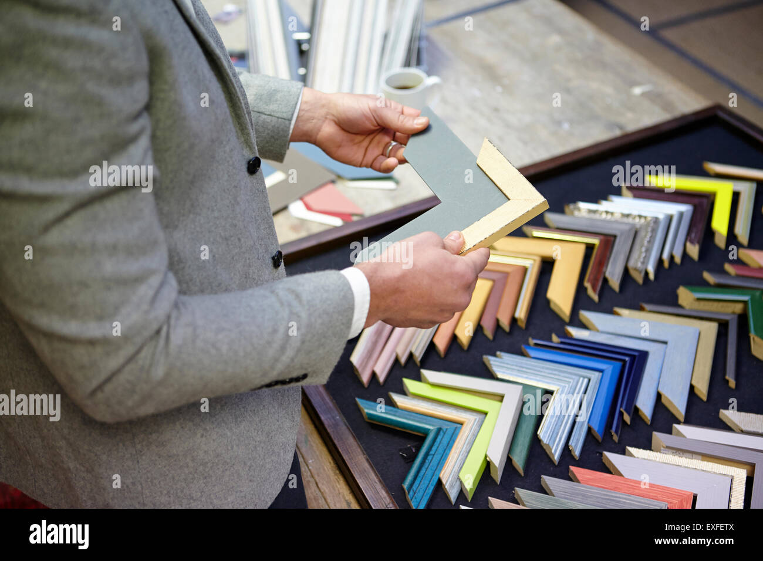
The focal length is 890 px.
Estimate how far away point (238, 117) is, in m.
1.104
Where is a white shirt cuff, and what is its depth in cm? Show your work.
Position in the image: (359, 298)
Edges: (356, 267), (359, 332)
Apparent size = √((359 - 356)² + (332 - 267)²) = 65 px
Physical size ≈ 8.0 cm
Depth = focal length × physical size / apparent size = 890 × 8.0 / 65 = 109.5 cm
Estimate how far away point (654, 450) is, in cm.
142.0
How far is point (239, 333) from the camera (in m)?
0.993
